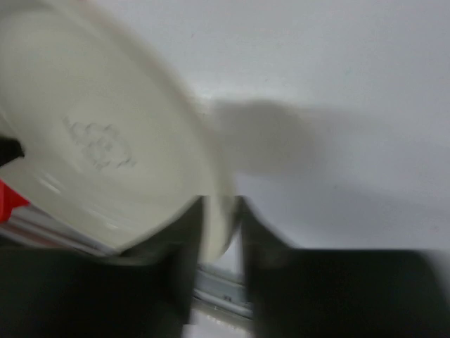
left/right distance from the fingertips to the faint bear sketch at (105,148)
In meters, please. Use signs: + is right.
-0.07
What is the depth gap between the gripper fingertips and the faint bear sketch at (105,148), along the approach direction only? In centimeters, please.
4
